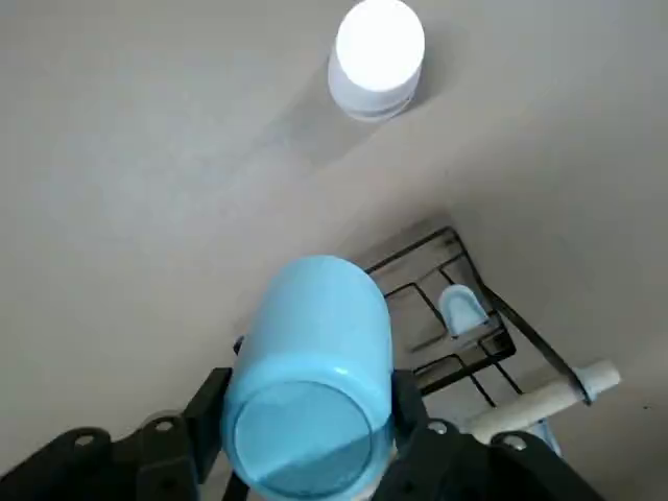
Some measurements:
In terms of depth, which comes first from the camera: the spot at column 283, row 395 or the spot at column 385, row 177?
The spot at column 283, row 395
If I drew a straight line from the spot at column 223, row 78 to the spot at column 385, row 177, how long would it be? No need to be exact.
16 centimetres
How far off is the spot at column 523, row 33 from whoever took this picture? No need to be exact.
33 centimetres
